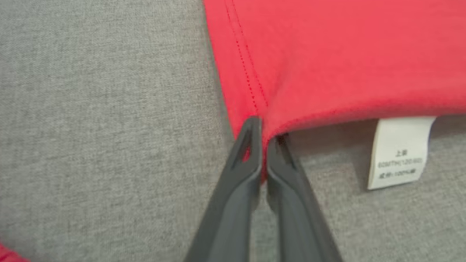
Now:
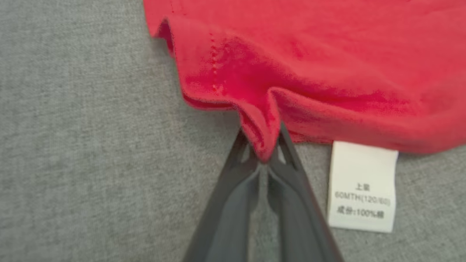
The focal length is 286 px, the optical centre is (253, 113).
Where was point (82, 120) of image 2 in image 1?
[173, 121]
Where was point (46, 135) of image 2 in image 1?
[146, 132]
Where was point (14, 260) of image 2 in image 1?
[126, 230]
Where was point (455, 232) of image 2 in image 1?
out of view
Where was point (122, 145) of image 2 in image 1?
[206, 141]
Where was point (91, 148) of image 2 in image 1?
[182, 143]
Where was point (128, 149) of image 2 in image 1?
[211, 145]
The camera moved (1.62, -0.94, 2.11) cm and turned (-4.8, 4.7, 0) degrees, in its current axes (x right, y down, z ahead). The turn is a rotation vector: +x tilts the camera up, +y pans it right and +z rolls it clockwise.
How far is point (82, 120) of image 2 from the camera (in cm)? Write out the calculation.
In image 1: (173, 121)
Lens distortion: small
Without the rotation = (173, 121) rotated by (4.8, -4.7, 0) degrees = (147, 97)
Disparity in x = 147 - 82 = 65 px
Pixels from centre = 147 - 253 = -106 px
Depth = (focal length * move right - pixels from centre * move ahead) / disparity = (286 * 1.62 - (-106) * 2.11) / 65 = (463.32 - (-223.66)) / 65 = 686.98 / 65 = 10.6 cm
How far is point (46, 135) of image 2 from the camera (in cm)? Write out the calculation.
In image 1: (146, 132)
Lens distortion: small
Without the rotation = (146, 132) rotated by (4.8, -4.7, 0) degrees = (119, 108)
Disparity in x = 119 - 46 = 73 px
Pixels from centre = 119 - 253 = -134 px
Depth = (focal length * move right - pixels from centre * move ahead) / disparity = (286 * 1.62 - (-134) * 2.11) / 73 = (463.32 - (-282.74)) / 73 = 746.06 / 73 = 10.2 cm
